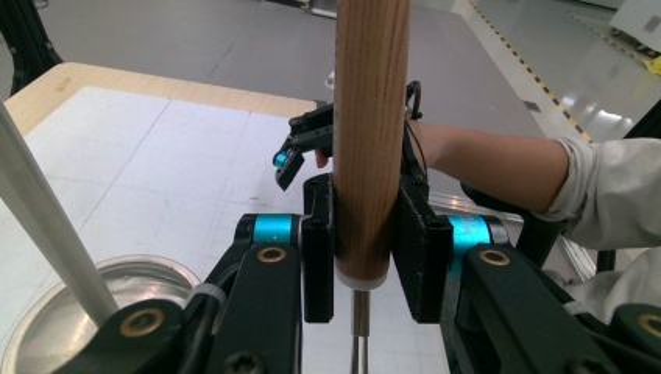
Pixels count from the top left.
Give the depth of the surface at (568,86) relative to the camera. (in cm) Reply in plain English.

The surface at (568,86) lies at roughly 274 cm from the camera.

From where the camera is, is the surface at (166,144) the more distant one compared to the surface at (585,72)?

no

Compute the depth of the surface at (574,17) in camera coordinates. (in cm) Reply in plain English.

The range from the camera to the surface at (574,17) is 457 cm.

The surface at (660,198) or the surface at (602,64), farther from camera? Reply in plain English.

From the camera's viewpoint, the farther of the surface at (660,198) and the surface at (602,64) is the surface at (602,64).

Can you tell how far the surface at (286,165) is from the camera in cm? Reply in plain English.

The estimated depth of the surface at (286,165) from the camera is 33 cm.

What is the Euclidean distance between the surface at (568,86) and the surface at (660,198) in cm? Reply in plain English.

The actual distance between the surface at (568,86) and the surface at (660,198) is close to 292 cm.

